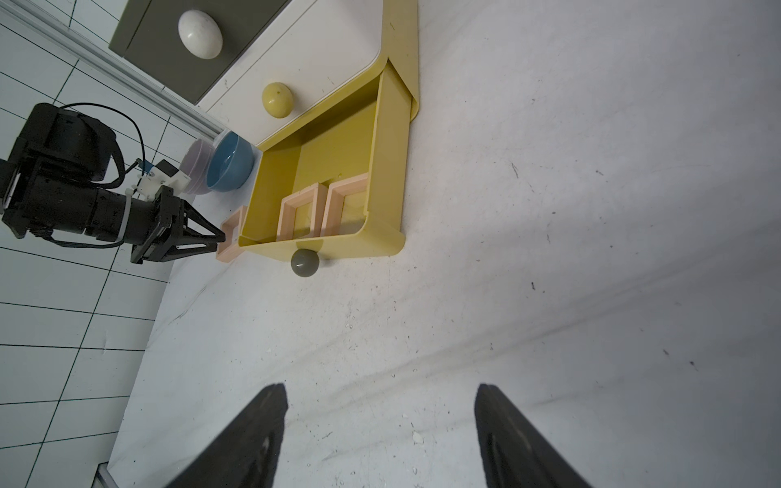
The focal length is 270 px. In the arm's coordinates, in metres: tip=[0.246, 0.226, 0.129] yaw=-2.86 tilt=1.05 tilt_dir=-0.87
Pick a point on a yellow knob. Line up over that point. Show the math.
Yellow knob: at (278, 97)
Spot straight below the gripper: (485, 394)
Gap right in the image: about -0.115 m
Gap up in the image: about 0.228 m
Image right, in the arm's axes = (cos(yaw), sin(yaw)) = (cos(-2.86), sin(-2.86)) = (-0.961, -0.278)
Image up, in the arm's axes = (-sin(yaw), cos(yaw)) = (0.278, -0.961)
Move = gap right * image right + gap up * image up = -0.115 * (-0.961, -0.278) + 0.228 * (0.278, -0.961) = (0.174, -0.187) m
Target = tip + move = (0.246, 0.226) + (0.174, -0.187) = (0.420, 0.039) m
Length of the move = sqrt(0.174^2 + (-0.187)^2) = 0.255 m
Lined up before moving (within 0.02 m)? 0.255 >= 0.02, so no
